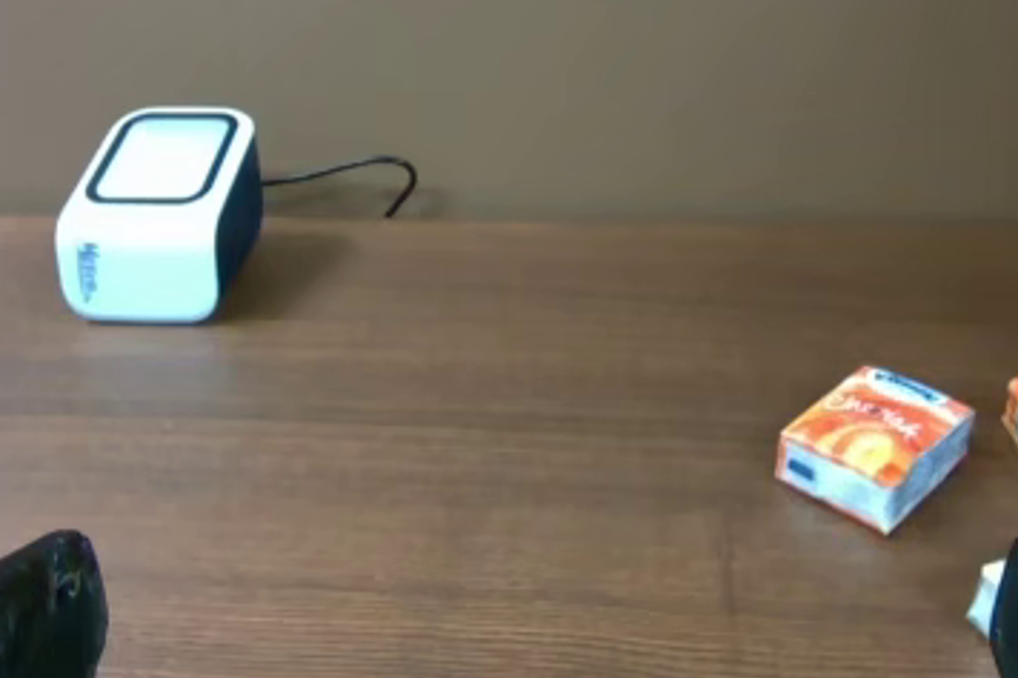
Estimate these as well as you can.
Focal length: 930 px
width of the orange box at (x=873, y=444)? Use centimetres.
5.8 cm.
